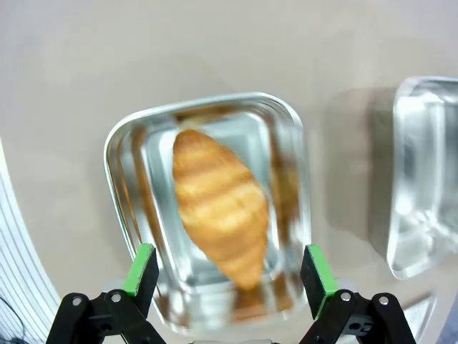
<question>Looking at the picture, what's the actual width of the bread? A rough figure will do.</question>
<answer>6 cm</answer>
<question>the container at <196, 300> how wide
A rough figure will do.</question>
<answer>13 cm</answer>
<question>Checking: how far is the bread from my camera right now? A rough figure will do.</question>
<answer>18 cm</answer>
